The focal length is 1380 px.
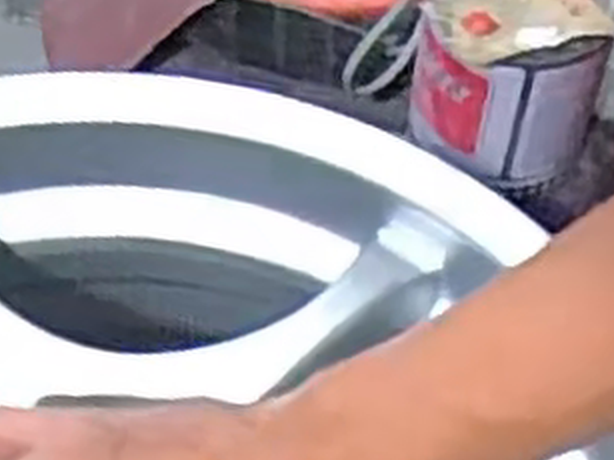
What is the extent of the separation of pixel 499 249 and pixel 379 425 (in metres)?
0.156

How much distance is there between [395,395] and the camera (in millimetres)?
399

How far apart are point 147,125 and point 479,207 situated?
139 millimetres

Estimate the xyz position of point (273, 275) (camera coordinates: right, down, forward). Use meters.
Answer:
(-0.014, 0.019, 0.592)

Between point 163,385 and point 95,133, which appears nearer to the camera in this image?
point 163,385

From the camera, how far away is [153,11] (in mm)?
785

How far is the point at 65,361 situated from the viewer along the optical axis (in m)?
0.509

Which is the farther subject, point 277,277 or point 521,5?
point 521,5

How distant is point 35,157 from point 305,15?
0.809 feet

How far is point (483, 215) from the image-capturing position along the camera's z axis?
1.769 ft

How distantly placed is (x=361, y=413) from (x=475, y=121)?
366mm

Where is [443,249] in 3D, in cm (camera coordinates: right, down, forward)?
(5.4, 0.8, 54.9)

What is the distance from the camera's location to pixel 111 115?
564mm

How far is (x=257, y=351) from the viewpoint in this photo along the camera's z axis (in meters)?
0.515

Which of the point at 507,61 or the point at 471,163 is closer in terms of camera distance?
the point at 507,61

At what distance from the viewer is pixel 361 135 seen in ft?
1.819

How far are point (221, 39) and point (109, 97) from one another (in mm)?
239

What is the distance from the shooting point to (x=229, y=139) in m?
0.566

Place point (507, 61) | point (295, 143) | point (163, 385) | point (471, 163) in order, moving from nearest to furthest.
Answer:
point (163, 385) < point (295, 143) < point (507, 61) < point (471, 163)

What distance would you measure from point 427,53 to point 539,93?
0.064m

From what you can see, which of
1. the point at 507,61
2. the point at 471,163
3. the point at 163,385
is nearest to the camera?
the point at 163,385

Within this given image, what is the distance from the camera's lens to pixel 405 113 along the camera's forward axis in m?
0.812

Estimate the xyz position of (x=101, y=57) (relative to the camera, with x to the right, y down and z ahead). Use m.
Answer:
(-0.119, -0.100, 0.804)
